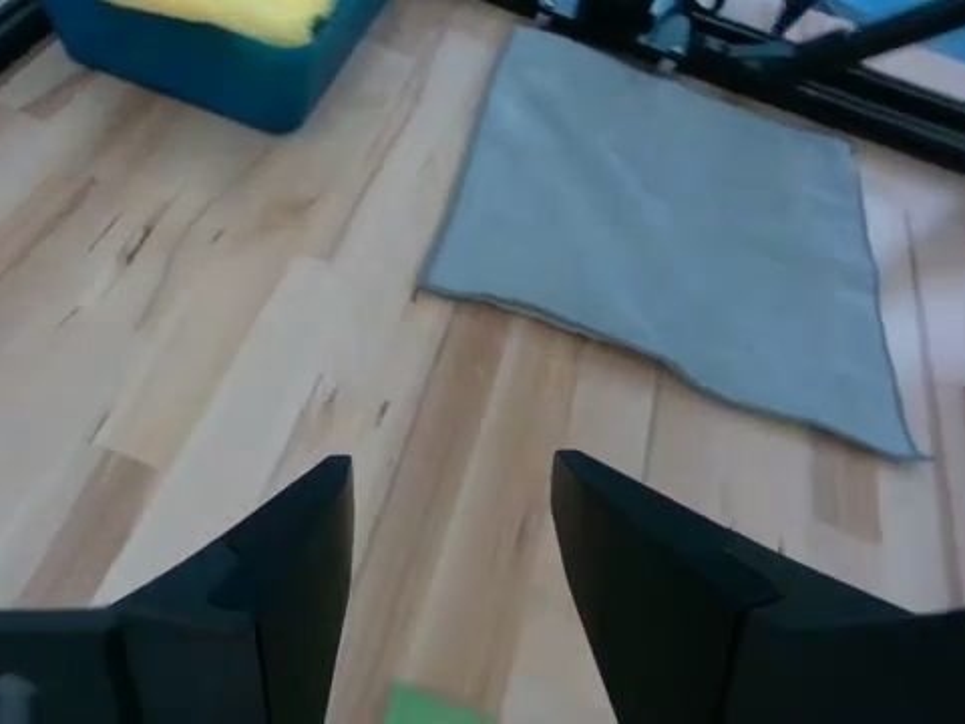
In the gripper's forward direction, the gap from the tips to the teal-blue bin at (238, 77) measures 33.3 centimeters.
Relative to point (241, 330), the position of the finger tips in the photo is lower.
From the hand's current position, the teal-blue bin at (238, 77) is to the left.
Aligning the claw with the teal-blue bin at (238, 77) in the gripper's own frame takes 10.3 centimeters left and 8.7 centimeters up.
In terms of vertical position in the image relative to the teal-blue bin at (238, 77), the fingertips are further down.
